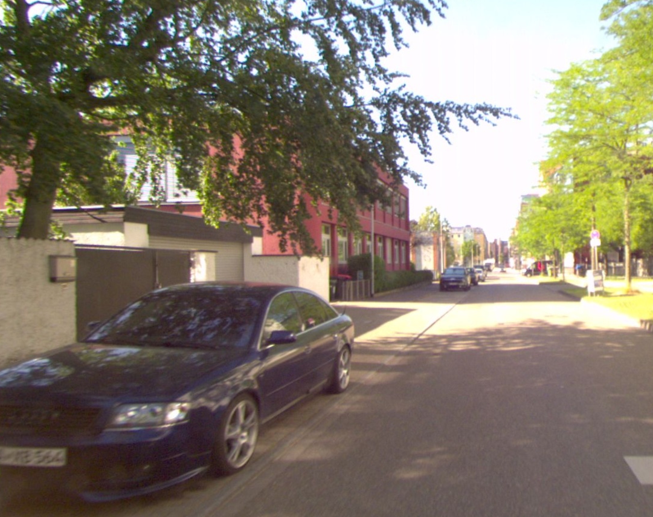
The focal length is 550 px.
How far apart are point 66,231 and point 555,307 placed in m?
16.7

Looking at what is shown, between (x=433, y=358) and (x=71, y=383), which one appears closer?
(x=71, y=383)

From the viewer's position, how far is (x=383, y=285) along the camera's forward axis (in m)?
29.6

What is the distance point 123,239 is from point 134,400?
9558mm

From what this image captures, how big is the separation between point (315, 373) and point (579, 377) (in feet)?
14.4

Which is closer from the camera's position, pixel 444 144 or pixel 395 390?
pixel 395 390

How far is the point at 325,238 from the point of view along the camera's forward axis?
27156 millimetres

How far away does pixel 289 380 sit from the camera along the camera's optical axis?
5.65 meters

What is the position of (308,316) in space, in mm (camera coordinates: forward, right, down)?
(6620, -135, 666)

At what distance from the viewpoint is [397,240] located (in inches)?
1784

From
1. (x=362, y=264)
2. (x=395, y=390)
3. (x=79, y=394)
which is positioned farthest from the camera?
(x=362, y=264)

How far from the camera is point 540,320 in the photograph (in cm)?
1642

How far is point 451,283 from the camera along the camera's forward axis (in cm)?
3535

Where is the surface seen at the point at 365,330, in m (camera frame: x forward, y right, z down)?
(14.77, 1.11, 1.89)

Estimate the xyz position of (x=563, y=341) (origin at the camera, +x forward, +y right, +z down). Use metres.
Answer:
(11.62, 5.35, 1.93)

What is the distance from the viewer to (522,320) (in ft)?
54.3

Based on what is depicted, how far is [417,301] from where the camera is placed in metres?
25.9

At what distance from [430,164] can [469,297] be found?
20863mm

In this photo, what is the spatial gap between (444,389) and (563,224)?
41.6m

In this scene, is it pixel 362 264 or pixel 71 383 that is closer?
pixel 71 383

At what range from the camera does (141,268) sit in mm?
11393

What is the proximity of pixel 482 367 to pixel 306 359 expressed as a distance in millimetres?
3856

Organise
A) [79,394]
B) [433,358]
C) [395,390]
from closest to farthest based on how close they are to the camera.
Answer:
[79,394] < [395,390] < [433,358]
